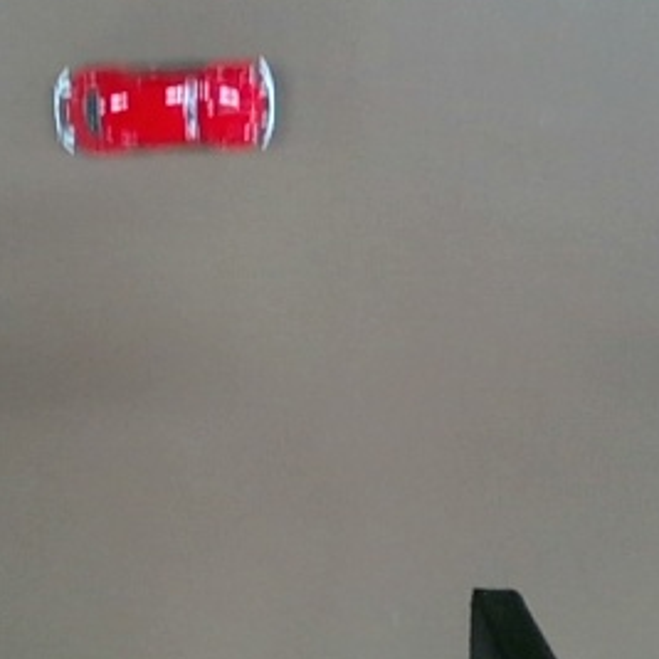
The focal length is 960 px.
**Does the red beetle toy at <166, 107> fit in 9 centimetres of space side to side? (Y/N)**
Y.

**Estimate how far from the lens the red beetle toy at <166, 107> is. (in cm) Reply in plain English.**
From the lens, the red beetle toy at <166, 107> is about 50.5 centimetres away.

